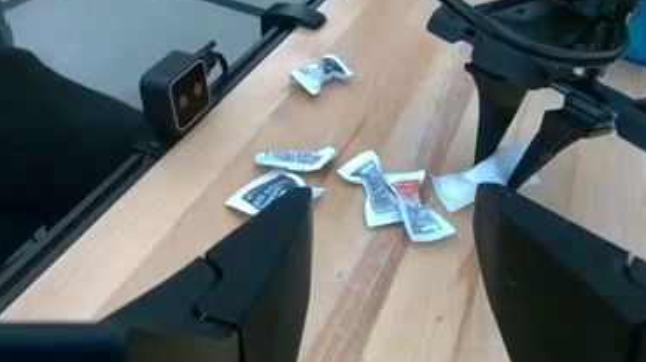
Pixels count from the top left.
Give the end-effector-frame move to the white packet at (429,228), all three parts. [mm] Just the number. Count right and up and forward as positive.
+48, -148, +224
